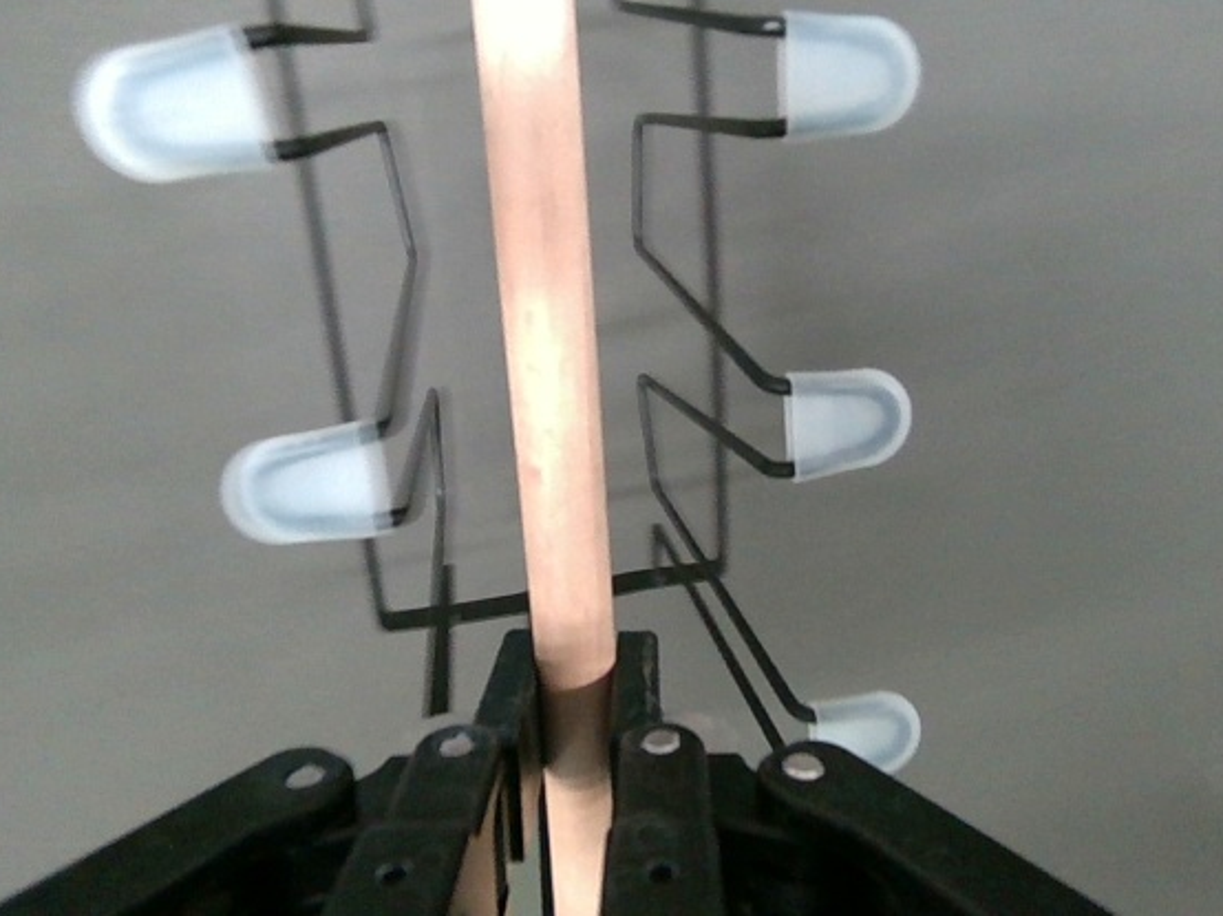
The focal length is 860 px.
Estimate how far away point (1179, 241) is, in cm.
45.6
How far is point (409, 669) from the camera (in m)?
0.490
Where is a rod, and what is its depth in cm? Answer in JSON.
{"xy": [535, 277], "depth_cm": 12.6}
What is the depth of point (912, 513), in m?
0.493
